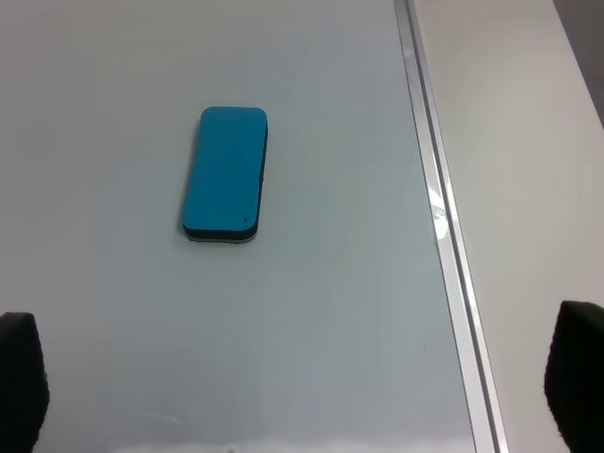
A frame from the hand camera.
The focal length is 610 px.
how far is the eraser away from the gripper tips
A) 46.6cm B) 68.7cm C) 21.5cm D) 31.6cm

D

